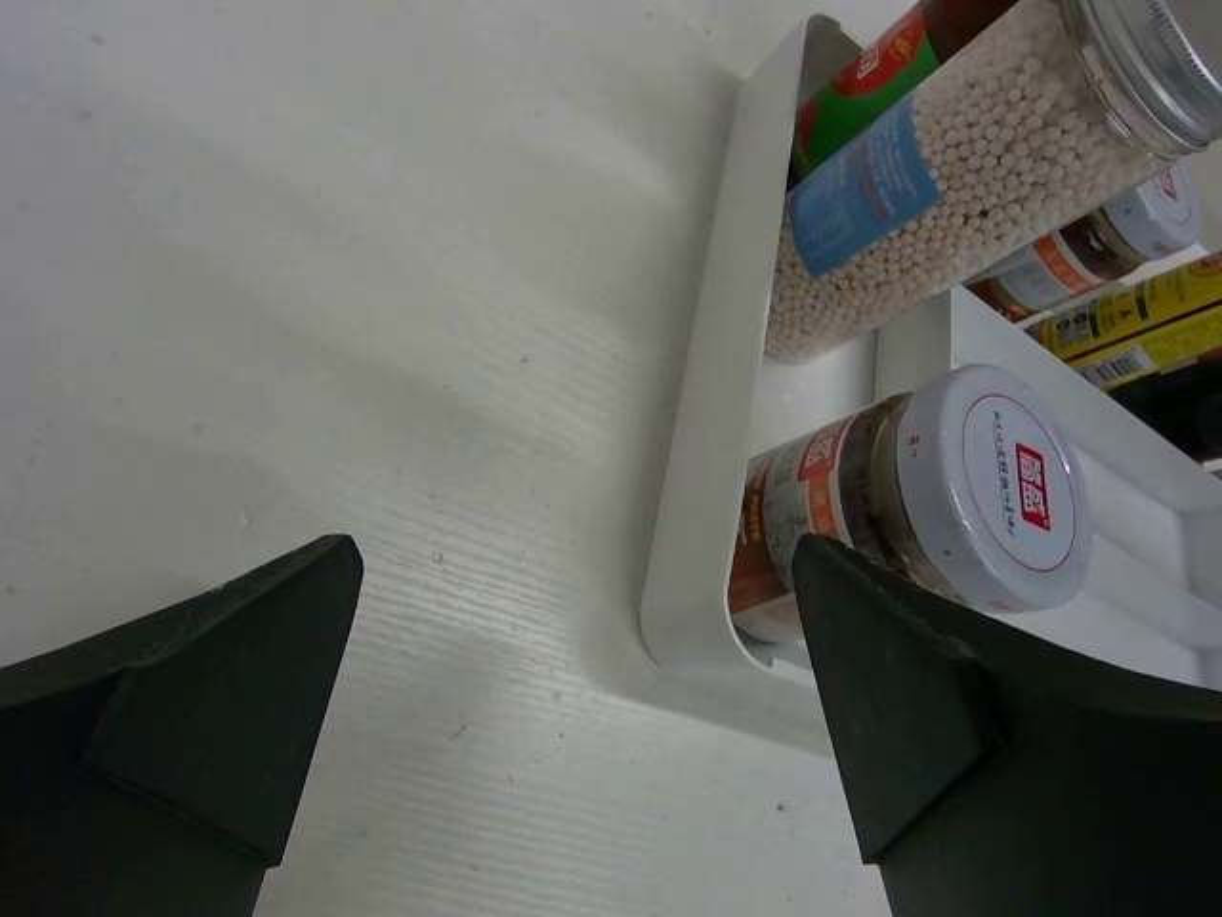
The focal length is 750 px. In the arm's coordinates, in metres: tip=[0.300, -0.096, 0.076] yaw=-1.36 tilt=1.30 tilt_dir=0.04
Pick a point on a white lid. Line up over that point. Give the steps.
White lid: at (990, 478)
Going straight down, the gripper lands at: (455, 604)
Offset right in the picture ~ 0.091 m
Offset up in the picture ~ 0.021 m
Picture right, in the arm's axes = (cos(yaw), sin(yaw)) = (cos(-1.36), sin(-1.36)) = (0.209, -0.978)
Picture up, in the arm's axes = (-sin(yaw), cos(yaw)) = (0.978, 0.209)
Move = offset right * picture right + offset up * picture up = 0.091 * (0.209, -0.978) + 0.021 * (0.978, 0.209) = (0.040, -0.085) m
New position = tip + move = (0.300, -0.096) + (0.040, -0.085) = (0.340, -0.181) m
Distance to move = sqrt(0.040**2 + (-0.085)**2) = 0.094 m
Already lined up (within 0.02 m)? 0.094 >= 0.02, so no
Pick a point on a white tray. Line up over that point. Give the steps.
White tray: at (745, 402)
Going straight down, the gripper lands at: (455, 604)
Offset right in the picture ~ 0.069 m
Offset up in the picture ~ 0.059 m
Picture right, in the arm's axes = (cos(yaw), sin(yaw)) = (cos(-1.36), sin(-1.36)) = (0.209, -0.978)
Picture up, in the arm's axes = (-sin(yaw), cos(yaw)) = (0.978, 0.209)
Move = offset right * picture right + offset up * picture up = 0.069 * (0.209, -0.978) + 0.059 * (0.978, 0.209) = (0.072, -0.055) m
New position = tip + move = (0.300, -0.096) + (0.072, -0.055) = (0.372, -0.151) m
Distance to move = sqrt(0.072**2 + (-0.055)**2) = 0.091 m
Already lined up (within 0.02 m)? 0.091 >= 0.02, so no
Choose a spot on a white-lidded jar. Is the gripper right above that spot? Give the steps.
White-lidded jar: at (948, 482)
Going straight down, the gripper lands at: (455, 604)
Offset right in the picture ~ 0.077 m
Offset up in the picture ~ 0.018 m
Picture right, in the arm's axes = (cos(yaw), sin(yaw)) = (cos(-1.36), sin(-1.36)) = (0.209, -0.978)
Picture up, in the arm's axes = (-sin(yaw), cos(yaw)) = (0.978, 0.209)
Move = offset right * picture right + offset up * picture up = 0.077 * (0.209, -0.978) + 0.018 * (0.978, 0.209) = (0.034, -0.072) m
New position = tip + move = (0.300, -0.096) + (0.034, -0.072) = (0.334, -0.168) m
Distance to move = sqrt(0.034**2 + (-0.072)**2) = 0.080 m
Lined up (within 0.02 m)? 0.080 >= 0.02, so no
